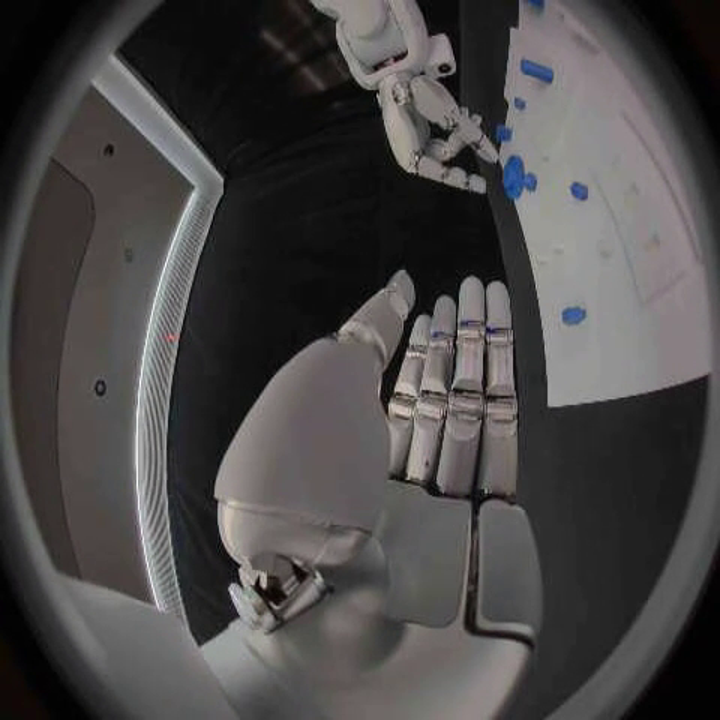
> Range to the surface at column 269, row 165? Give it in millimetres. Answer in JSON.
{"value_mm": 1344}
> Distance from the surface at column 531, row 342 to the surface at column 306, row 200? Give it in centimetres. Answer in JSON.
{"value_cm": 123.6}
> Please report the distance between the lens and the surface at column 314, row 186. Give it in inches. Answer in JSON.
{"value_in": 41.8}
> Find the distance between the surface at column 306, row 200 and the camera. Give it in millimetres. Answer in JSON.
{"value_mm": 1054}
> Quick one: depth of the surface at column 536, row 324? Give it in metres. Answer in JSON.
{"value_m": 0.228}
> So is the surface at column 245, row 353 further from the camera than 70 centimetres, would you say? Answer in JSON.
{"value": true}
